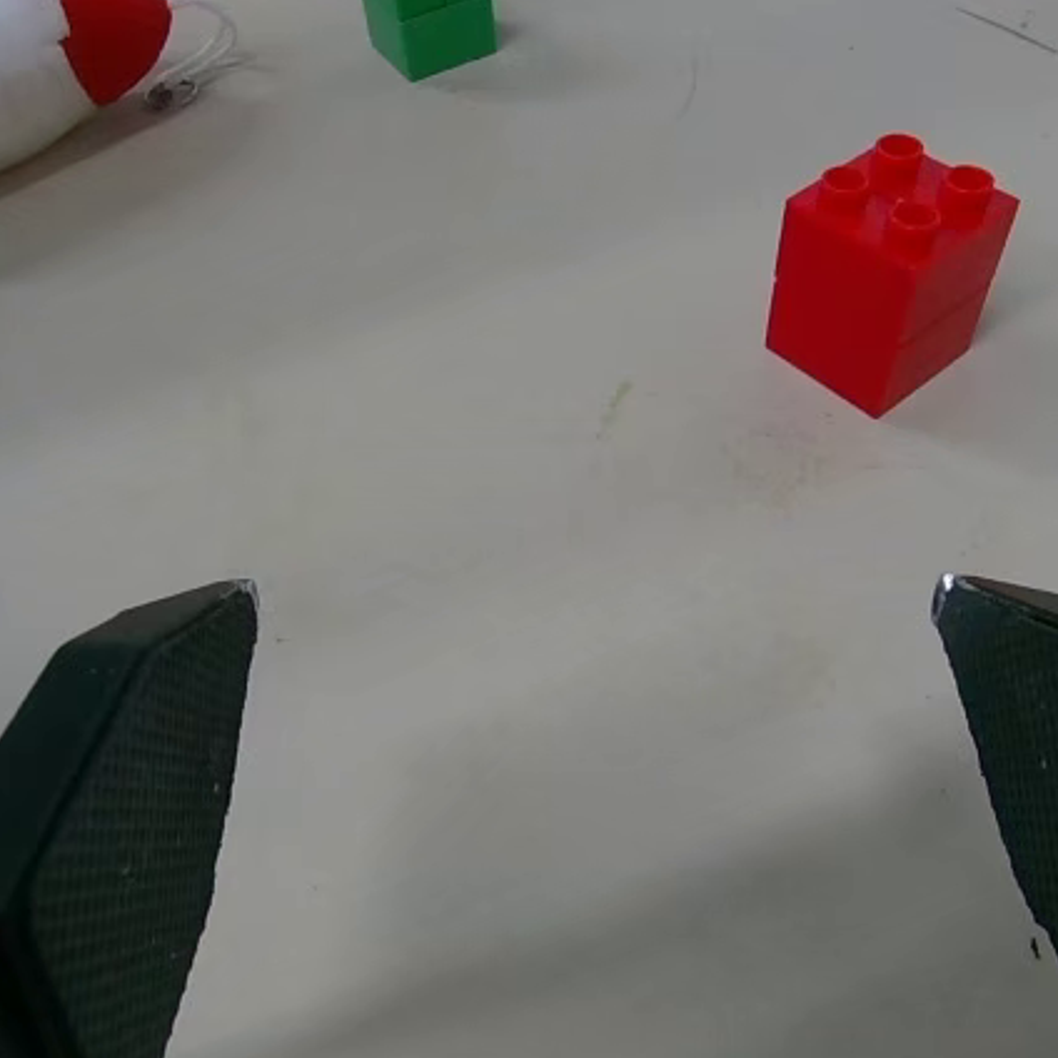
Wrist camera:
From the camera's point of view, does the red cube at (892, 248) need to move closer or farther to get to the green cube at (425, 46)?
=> farther
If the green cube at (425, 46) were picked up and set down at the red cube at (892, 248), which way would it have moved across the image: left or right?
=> right
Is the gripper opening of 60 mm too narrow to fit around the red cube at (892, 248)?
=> no
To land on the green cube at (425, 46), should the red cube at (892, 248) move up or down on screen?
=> up
